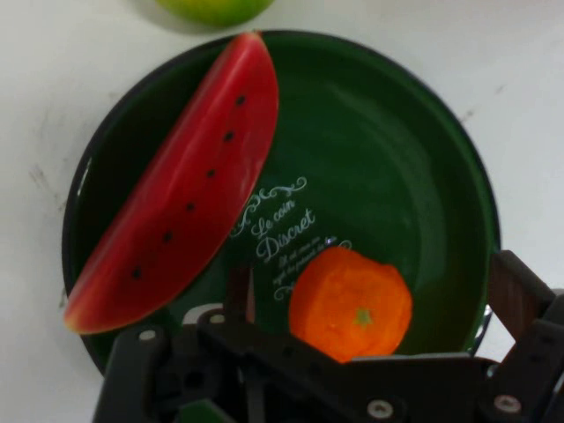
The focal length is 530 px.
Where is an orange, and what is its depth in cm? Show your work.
Pixel: (352, 304)
Edge pixels: (294, 285), (407, 330)
Size in pixels = √((407 − 294)² + (330 − 285)²) = 122 px
Physical size ≈ 5.9 cm
Depth = focal length × physical size ÷ size in pixels = 530 × 5.9 ÷ 122 = 25.6 cm
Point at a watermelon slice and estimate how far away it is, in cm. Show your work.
Pixel: (181, 212)
Edge pixels: (103, 331), (273, 67)
Size in pixels = √((273 − 103)² + (331 − 67)²) = 314 px
Physical size ≈ 14.4 cm
Depth = focal length × physical size ÷ size in pixels = 530 × 14.4 ÷ 314 = 24.3 cm
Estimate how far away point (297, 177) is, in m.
0.299
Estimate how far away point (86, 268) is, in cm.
23.8
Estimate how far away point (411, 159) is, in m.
0.288
